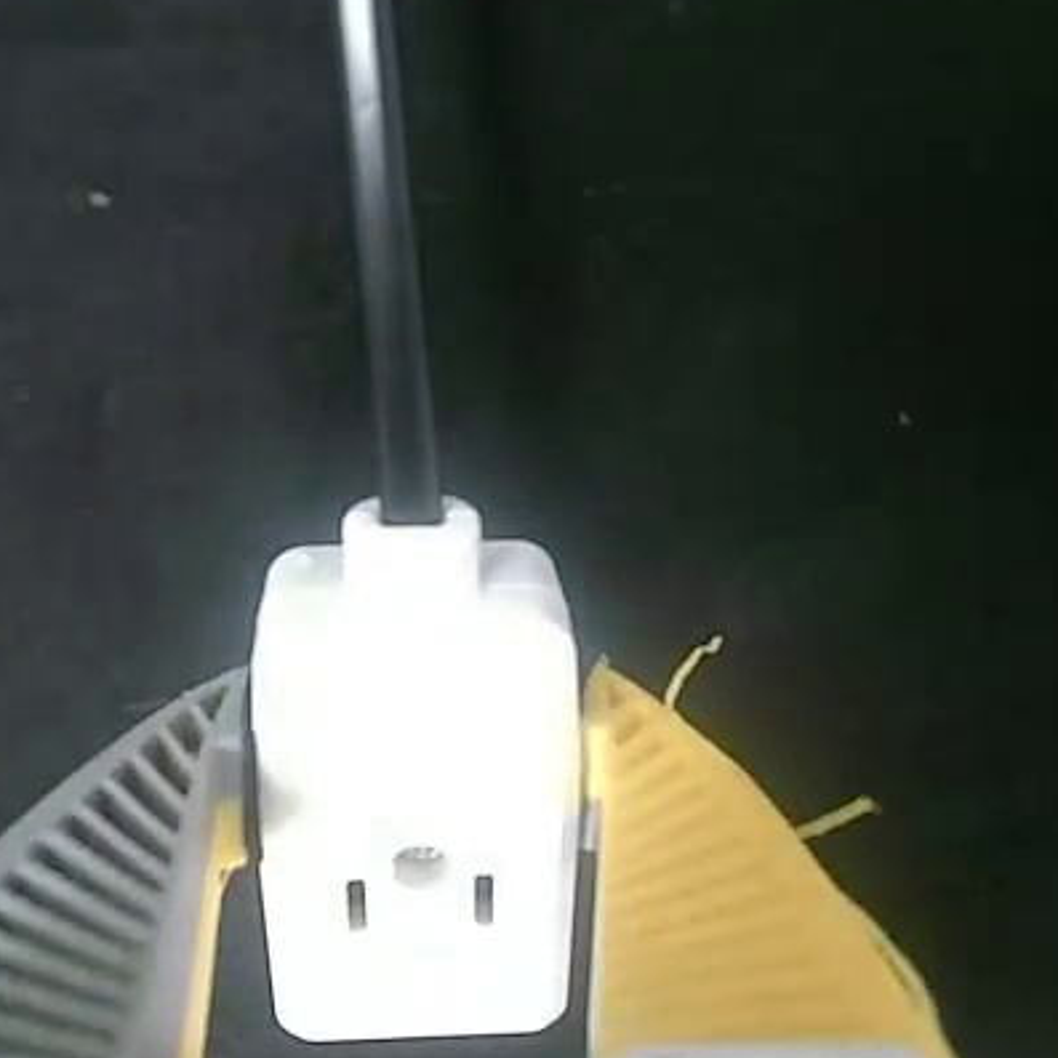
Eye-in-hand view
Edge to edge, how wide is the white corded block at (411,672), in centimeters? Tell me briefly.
About 3.0 centimeters across.
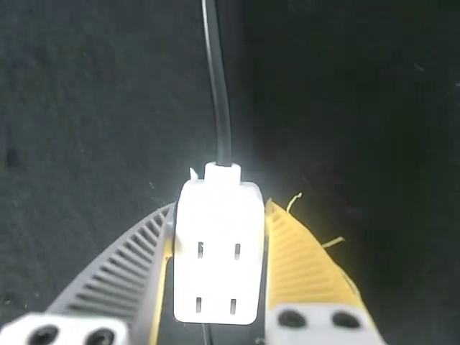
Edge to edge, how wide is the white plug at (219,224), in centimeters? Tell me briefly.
About 3.2 centimeters across.
